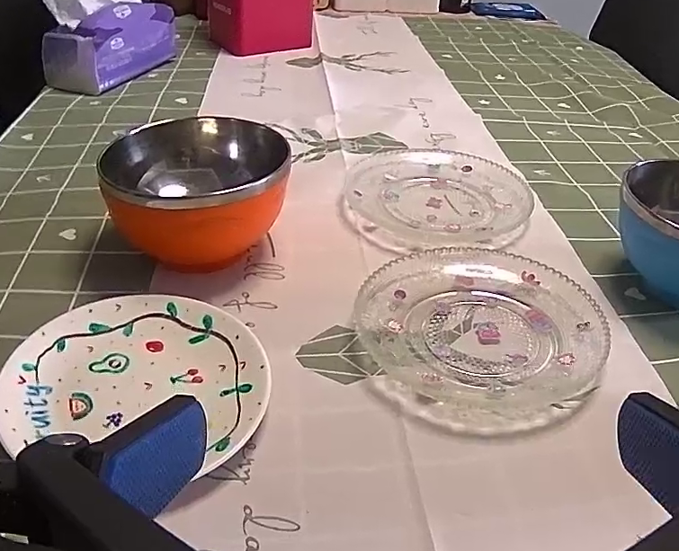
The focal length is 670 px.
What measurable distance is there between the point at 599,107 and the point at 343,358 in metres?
0.537

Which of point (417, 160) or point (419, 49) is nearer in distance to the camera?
point (417, 160)

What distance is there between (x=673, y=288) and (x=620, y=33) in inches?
30.57

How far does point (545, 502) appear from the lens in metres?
0.289

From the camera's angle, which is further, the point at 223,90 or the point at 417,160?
the point at 223,90

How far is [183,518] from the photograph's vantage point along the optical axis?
0.279 metres

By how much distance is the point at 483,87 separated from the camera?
0.783m

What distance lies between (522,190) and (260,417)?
330mm

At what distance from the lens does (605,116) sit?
72.1cm

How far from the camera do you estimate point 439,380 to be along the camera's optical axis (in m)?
0.358

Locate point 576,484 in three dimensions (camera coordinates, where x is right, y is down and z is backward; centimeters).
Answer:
(11.1, 10.1, -29.7)

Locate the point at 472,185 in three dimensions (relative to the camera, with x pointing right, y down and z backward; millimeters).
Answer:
(111, -75, -551)

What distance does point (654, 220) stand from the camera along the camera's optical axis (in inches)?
14.75

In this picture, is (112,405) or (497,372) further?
(497,372)

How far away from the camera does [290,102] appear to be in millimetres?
714

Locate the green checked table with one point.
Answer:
(588,92)

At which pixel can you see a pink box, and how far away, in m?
[263, 6], 0.837 m

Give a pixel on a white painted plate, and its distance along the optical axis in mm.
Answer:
[121, 379], 342 mm

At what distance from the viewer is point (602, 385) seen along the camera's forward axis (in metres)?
0.354

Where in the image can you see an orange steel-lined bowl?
(193, 201)

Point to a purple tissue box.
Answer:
[108, 51]

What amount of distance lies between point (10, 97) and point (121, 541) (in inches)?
30.95
